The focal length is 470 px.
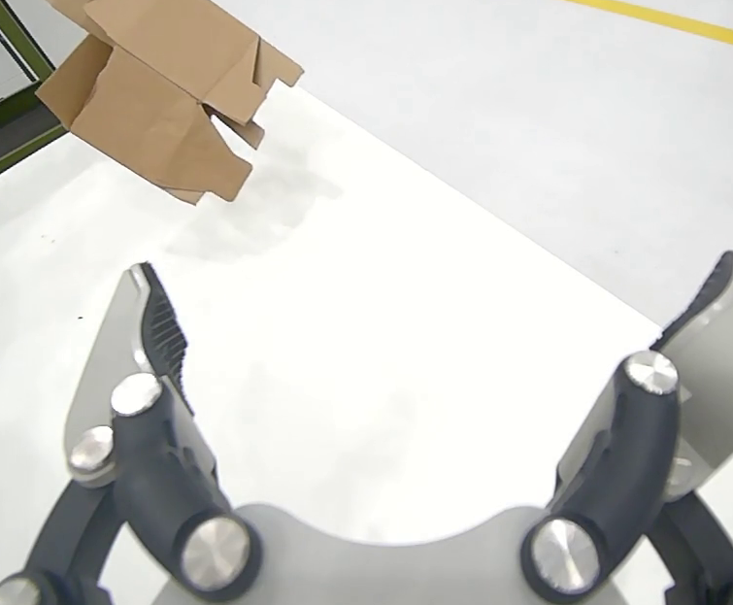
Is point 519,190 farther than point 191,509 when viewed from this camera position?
Yes

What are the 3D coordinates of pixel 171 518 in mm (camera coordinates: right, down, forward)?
(-27, 30, 71)

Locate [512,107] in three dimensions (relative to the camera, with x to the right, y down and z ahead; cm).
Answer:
(46.1, -62.8, 137.2)

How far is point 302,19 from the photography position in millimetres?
2000

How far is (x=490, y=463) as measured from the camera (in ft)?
0.976

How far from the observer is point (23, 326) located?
18.73 inches

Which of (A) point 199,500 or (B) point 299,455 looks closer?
(A) point 199,500

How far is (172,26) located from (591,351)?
0.412m

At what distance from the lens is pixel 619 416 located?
70 mm

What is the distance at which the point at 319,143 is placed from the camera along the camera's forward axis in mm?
501

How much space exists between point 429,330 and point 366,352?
5.1cm

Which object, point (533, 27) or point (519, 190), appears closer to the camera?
point (519, 190)

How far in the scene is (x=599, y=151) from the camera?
1.190 m

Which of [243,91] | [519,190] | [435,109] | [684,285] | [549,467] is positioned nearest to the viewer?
[549,467]

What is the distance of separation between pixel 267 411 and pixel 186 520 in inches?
11.76

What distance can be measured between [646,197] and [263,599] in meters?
1.284

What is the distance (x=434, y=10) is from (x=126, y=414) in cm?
215.7

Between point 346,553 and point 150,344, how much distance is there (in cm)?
6.2

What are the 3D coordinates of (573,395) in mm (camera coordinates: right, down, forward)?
(135, 61, 300)

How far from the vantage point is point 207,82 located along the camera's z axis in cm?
36.4

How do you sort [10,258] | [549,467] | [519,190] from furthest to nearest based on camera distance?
[519,190] > [10,258] > [549,467]

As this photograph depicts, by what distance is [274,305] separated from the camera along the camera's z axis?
1.344 ft

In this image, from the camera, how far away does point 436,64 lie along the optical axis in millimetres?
1583
